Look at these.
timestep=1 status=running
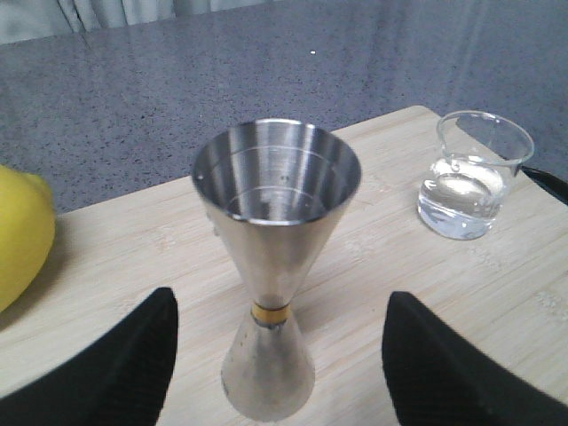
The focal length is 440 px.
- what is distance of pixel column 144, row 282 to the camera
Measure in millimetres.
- about 230mm
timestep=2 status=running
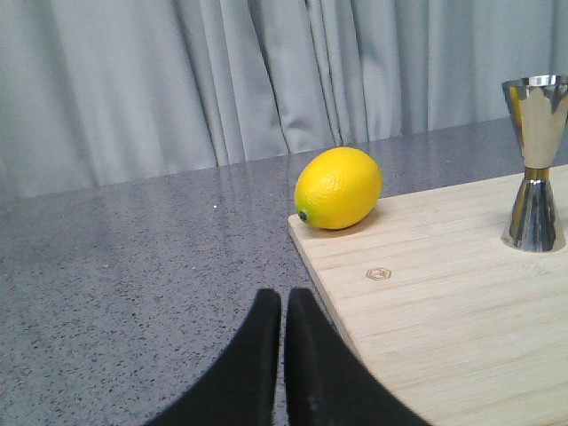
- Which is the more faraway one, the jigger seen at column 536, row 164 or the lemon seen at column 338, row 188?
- the lemon
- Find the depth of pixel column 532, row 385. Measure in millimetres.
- about 199mm
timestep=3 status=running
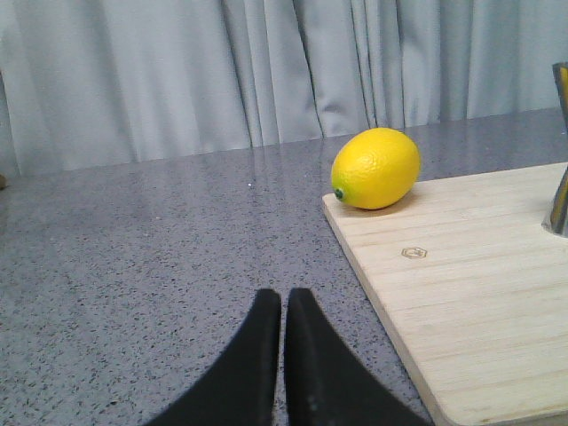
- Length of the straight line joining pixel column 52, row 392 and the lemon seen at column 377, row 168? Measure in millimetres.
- about 262mm
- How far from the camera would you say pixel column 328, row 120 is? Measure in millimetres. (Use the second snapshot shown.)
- about 739mm
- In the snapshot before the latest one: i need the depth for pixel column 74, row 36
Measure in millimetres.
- about 654mm
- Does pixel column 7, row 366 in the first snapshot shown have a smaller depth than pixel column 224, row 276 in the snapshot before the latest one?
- yes
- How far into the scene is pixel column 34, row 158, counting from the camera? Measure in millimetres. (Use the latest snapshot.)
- about 695mm
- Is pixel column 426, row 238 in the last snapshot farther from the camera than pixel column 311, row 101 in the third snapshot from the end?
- no
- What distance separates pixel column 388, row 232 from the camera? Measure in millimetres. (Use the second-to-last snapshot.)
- about 364mm
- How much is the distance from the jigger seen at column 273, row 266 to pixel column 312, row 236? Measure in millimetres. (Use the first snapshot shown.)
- about 15mm
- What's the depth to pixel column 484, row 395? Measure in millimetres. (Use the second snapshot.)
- about 197mm
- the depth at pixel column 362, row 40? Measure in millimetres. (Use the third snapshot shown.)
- about 690mm
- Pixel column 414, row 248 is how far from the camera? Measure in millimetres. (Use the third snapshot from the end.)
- about 257mm
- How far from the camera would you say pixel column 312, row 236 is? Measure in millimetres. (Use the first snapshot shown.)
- about 111mm
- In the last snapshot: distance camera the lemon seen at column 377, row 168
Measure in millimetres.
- about 349mm
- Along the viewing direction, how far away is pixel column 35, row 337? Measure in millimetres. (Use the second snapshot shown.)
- about 316mm
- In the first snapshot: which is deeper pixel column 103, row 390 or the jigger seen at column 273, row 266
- the jigger seen at column 273, row 266
